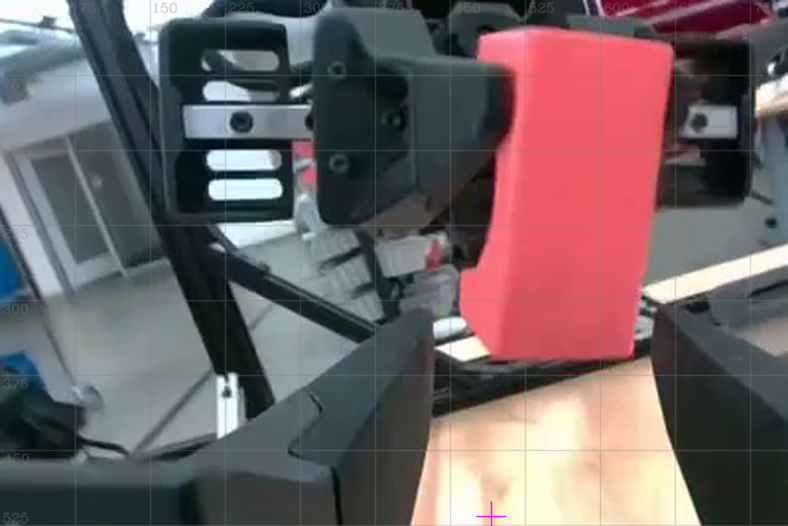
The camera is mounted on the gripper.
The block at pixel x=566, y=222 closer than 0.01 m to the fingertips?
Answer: No.
